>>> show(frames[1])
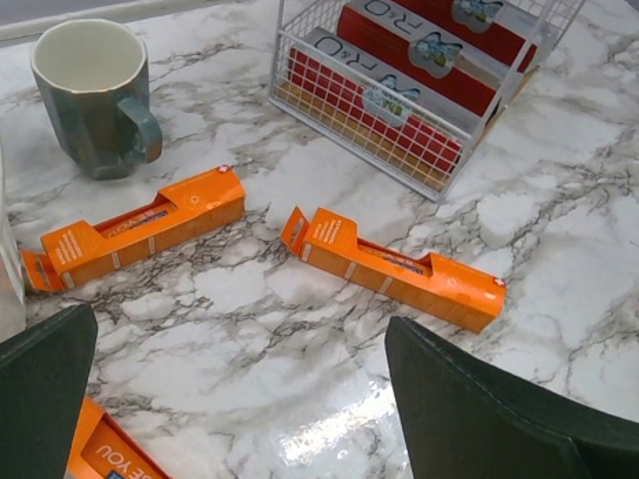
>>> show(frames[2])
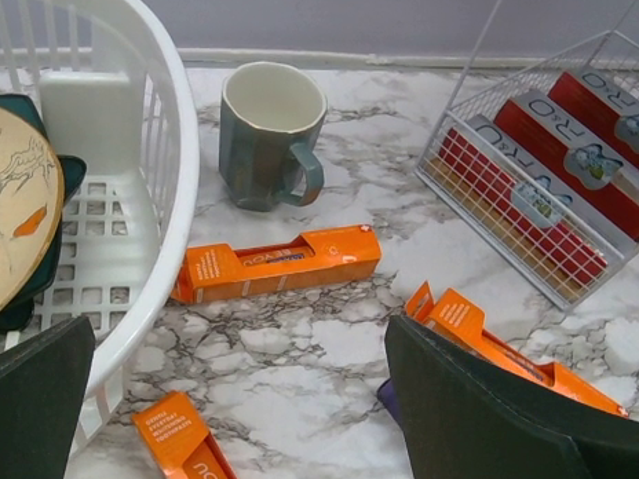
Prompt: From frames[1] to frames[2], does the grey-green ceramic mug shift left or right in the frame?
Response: right

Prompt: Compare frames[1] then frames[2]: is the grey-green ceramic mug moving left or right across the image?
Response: right

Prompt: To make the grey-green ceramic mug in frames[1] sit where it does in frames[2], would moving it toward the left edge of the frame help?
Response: no

